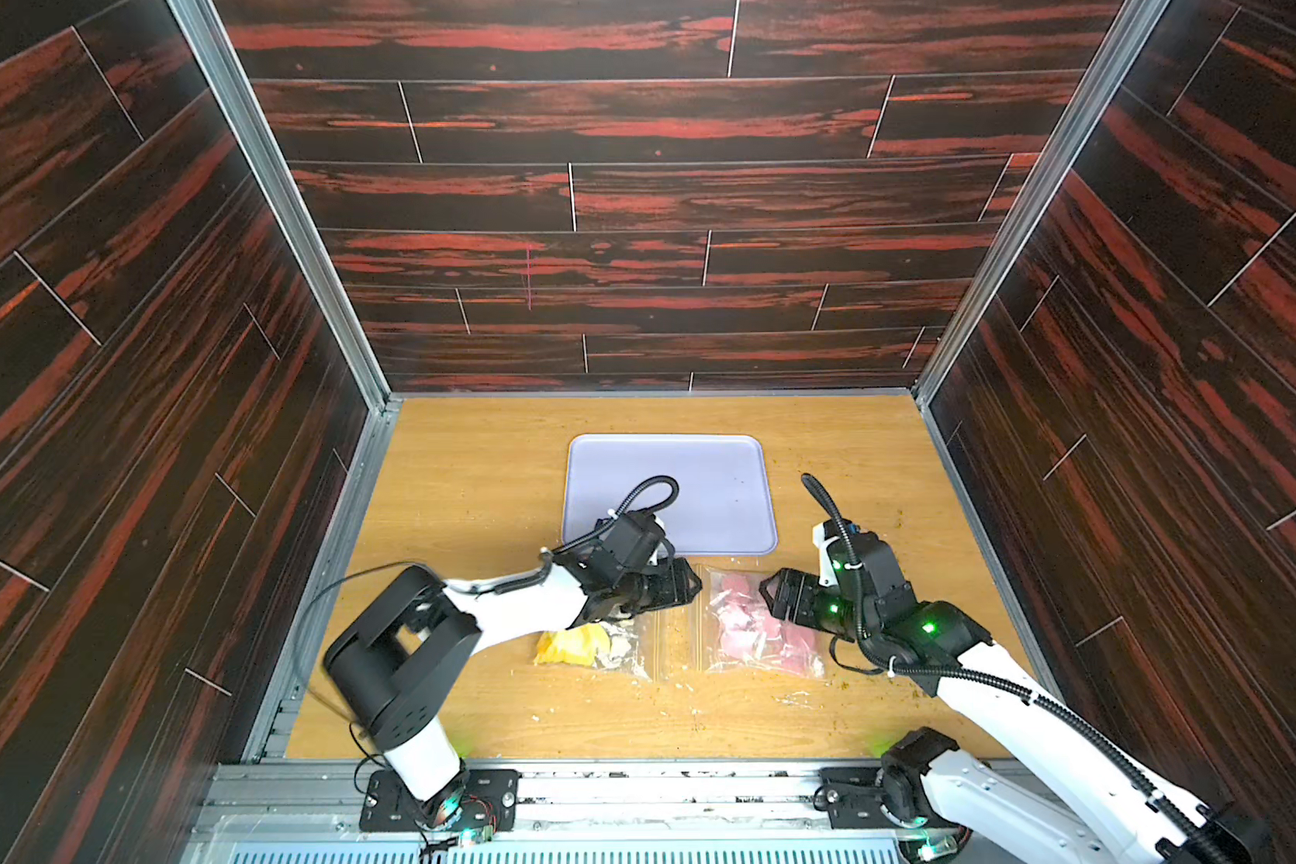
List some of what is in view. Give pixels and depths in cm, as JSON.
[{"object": "aluminium front base rail", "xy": [579, 811], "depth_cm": 75.6}]
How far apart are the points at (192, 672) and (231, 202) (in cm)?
64.0
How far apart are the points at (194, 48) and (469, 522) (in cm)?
76.3
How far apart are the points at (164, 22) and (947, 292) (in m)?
1.25
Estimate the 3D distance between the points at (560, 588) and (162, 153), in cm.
70.7
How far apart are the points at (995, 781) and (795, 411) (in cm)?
74.3
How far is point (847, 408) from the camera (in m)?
1.21
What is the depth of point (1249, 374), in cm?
60.1
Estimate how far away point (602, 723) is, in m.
0.82
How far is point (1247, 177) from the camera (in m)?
0.60
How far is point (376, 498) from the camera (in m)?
1.05
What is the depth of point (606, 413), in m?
1.19
